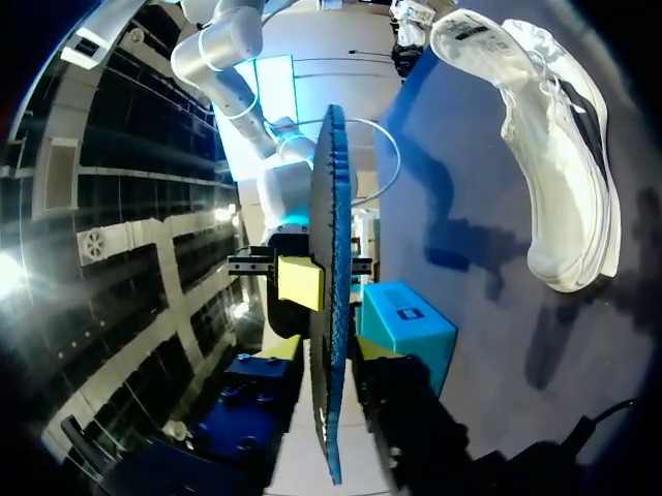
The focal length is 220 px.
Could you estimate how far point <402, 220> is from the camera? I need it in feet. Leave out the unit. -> 2.3
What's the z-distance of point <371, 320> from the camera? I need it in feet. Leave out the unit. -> 2.5
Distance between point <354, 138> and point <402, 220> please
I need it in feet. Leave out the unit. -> 5.3
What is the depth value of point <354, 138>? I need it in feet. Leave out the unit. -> 6.4
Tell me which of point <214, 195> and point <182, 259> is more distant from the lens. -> point <214, 195>
